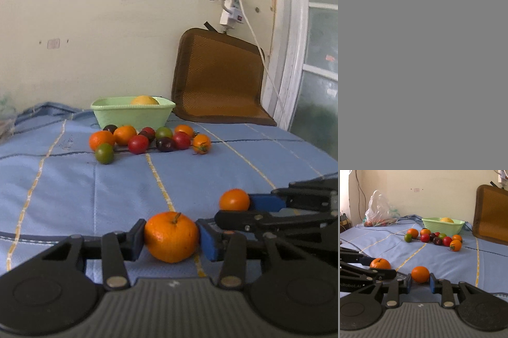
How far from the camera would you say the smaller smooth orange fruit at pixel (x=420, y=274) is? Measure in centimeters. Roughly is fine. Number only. 13
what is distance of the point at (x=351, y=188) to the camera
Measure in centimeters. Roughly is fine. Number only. 49
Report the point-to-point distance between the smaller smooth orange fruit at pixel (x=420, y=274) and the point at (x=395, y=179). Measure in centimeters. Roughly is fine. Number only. 65
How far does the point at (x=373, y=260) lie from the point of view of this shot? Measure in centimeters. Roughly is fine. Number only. 15
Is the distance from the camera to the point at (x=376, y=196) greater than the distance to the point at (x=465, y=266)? Yes.
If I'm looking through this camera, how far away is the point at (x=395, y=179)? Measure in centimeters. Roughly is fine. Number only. 48
